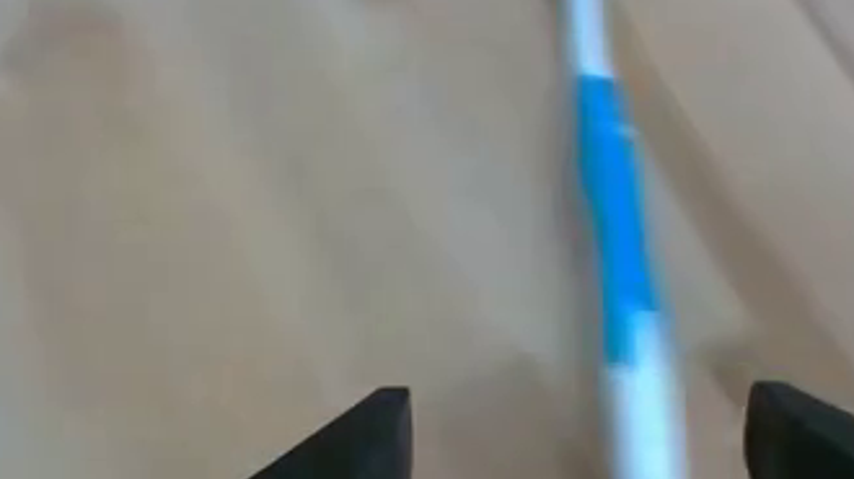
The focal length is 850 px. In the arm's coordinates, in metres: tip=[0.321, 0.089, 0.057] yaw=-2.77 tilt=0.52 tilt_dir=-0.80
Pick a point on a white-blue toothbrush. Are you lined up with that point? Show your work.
White-blue toothbrush: pixel (637, 314)
Spot straight below the gripper: (634, 411)
Error right in the image ≈ 0.001 m
Error up in the image ≈ 0.020 m
Image right, in the arm's axes = (cos(yaw), sin(yaw)) = (cos(-2.77), sin(-2.77)) = (-0.932, -0.363)
Image up, in the arm's axes = (-sin(yaw), cos(yaw)) = (0.363, -0.932)
Move = error right * image right + error up * image up = 0.001 * (-0.932, -0.363) + 0.020 * (0.363, -0.932) = (0.006, -0.019) m
Goal = tip + move = (0.321, 0.089) + (0.006, -0.019) = (0.327, 0.070) m
Length of the move = sqrt(0.006^2 + (-0.019)^2) = 0.01992 m
Lined up (within 0.02 m)? 0.01992 < 0.02, so yes
